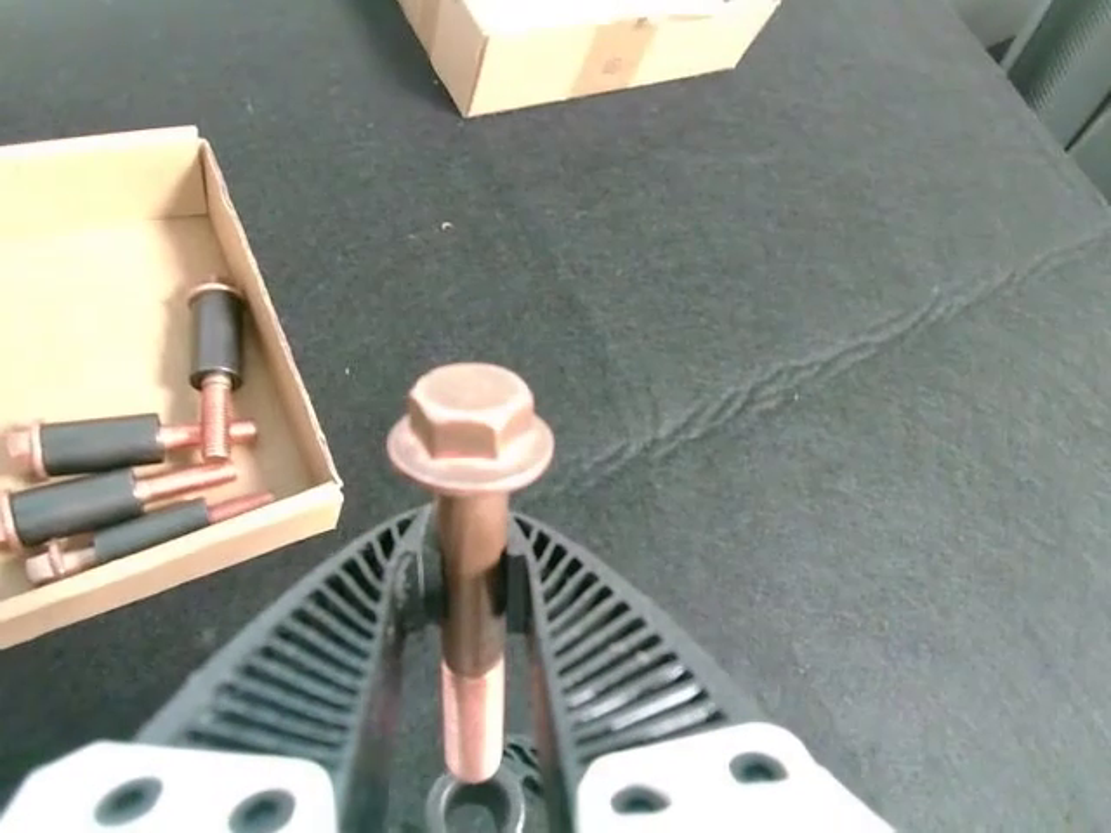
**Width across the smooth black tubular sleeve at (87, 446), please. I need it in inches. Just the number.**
0.7

